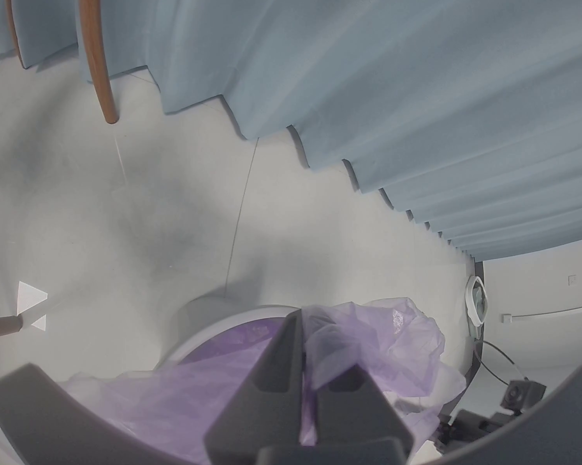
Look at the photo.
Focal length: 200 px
Prompt: Which is the more faraway one, point x=334, y=282 or point x=310, y=78?
Response: Of point x=334, y=282 and point x=310, y=78, the one farther from the camera is point x=334, y=282.

Prompt: So how far away from us is point x=254, y=206 in this picture?
Response: Measured from the camera, point x=254, y=206 is 43.4 cm away.

Prompt: what is distance of point x=194, y=136 to the camera
Response: From the lens, point x=194, y=136 is about 37.6 cm away.

Prompt: Is point x=223, y=186 at less than 80 cm from the camera? (Y/N)
Response: Y

Prompt: Can you tell how far point x=305, y=101 is from the camera?
Response: In this image, the depth of point x=305, y=101 is roughly 34.8 cm.

Prompt: Is it more than 40 cm from the camera to point x=291, y=56? (Y/N)
Response: N

Prompt: What's the spatial distance between point x=310, y=78 and point x=305, y=101?
Response: A straight line from point x=310, y=78 to point x=305, y=101 would be 9.1 cm long.

